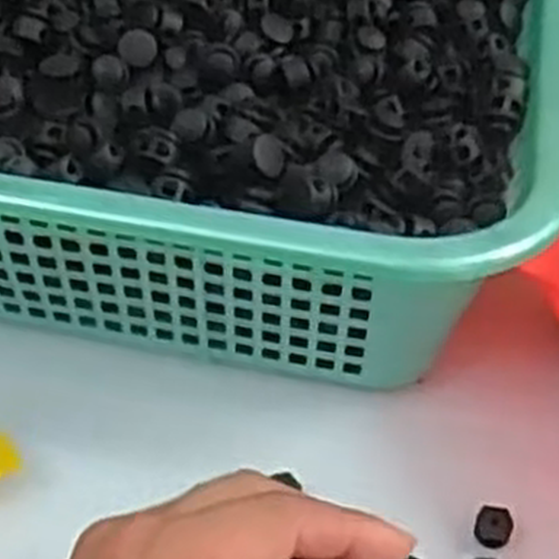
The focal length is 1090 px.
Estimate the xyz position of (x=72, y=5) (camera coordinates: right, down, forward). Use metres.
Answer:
(-0.095, -0.125, 0.496)

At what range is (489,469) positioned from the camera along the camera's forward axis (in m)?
0.416

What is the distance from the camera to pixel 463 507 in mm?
403

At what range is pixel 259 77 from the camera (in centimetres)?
46.6

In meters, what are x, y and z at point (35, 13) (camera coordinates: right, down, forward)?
(-0.110, -0.120, 0.492)

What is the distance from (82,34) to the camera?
48.1cm

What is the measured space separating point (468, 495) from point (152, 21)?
241 mm

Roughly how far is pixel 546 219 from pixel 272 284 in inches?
3.82

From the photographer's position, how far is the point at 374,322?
0.402m

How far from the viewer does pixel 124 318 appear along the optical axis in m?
0.430

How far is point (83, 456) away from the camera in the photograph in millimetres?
407

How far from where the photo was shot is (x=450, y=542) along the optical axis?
0.392 meters

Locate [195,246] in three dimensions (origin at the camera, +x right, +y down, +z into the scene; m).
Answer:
(-0.030, -0.012, 0.387)

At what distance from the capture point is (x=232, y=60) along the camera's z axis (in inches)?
18.16

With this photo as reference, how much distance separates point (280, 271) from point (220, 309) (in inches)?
1.46
